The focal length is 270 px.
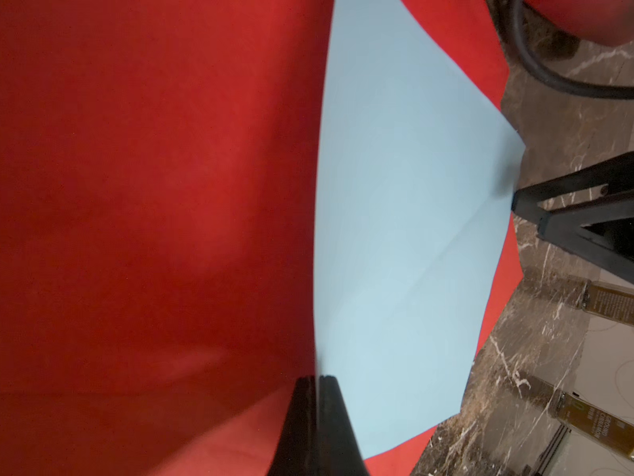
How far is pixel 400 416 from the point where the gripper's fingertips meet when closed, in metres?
0.08

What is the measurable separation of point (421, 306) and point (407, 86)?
0.09 meters

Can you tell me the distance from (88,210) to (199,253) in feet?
0.08

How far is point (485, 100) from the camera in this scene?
13.8 centimetres

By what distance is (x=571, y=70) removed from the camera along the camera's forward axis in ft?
0.71

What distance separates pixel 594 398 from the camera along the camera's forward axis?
1.678ft

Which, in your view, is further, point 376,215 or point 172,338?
point 376,215

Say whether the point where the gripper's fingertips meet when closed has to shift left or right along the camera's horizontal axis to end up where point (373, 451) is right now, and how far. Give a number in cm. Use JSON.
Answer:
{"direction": "right", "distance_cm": 3.0}

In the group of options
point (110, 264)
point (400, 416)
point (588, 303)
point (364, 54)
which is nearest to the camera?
point (110, 264)

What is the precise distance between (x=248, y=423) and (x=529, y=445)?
18.33 inches

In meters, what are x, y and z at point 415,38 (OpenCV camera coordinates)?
(0.036, -0.067, 0.096)

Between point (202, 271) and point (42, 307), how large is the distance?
0.107 feet

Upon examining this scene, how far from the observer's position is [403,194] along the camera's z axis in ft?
0.35

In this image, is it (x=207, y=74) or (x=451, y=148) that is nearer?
(x=207, y=74)

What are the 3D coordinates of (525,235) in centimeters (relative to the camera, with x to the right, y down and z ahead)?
(17.0, -0.2, 21.8)

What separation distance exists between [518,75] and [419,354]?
167 millimetres

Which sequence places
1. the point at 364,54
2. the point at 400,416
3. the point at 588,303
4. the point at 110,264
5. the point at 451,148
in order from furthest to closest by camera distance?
the point at 588,303 → the point at 400,416 → the point at 451,148 → the point at 364,54 → the point at 110,264

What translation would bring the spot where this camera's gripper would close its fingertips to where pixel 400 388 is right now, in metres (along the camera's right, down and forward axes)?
(0.045, 0.024, 0.045)

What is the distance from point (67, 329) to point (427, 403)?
0.18 meters

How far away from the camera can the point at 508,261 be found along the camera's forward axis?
0.20 meters

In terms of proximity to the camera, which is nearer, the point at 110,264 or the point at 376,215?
the point at 110,264

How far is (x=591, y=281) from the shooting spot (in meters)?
0.40

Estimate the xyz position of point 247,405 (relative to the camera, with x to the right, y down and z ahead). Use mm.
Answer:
(-23, 52, 87)

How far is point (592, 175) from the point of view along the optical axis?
0.17 meters

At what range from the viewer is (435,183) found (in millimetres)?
120

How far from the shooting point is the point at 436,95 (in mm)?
110

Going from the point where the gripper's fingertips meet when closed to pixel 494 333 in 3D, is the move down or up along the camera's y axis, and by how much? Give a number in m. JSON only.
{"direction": "down", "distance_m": 0.022}
